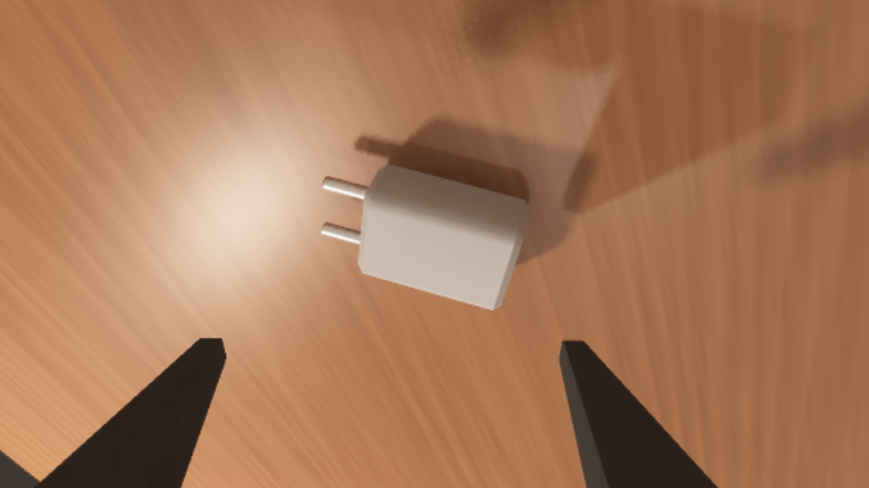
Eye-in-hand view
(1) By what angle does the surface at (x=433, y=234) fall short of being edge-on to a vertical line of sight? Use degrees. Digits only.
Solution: 90
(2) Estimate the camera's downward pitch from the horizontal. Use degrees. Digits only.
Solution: 47
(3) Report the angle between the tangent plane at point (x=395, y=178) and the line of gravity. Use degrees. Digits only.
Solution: 0
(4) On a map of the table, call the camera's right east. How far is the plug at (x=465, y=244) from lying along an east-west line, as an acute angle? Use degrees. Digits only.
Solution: 9
